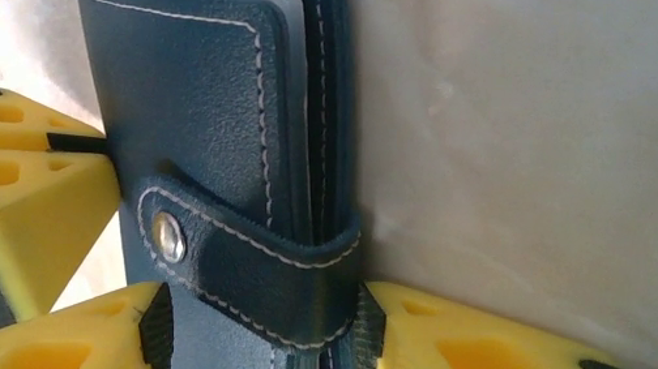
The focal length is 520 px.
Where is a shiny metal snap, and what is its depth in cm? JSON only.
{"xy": [166, 232], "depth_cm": 10.5}
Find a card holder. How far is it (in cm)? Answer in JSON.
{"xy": [222, 61], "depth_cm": 8.0}
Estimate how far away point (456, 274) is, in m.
0.080
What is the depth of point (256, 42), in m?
0.074
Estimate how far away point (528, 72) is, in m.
0.064
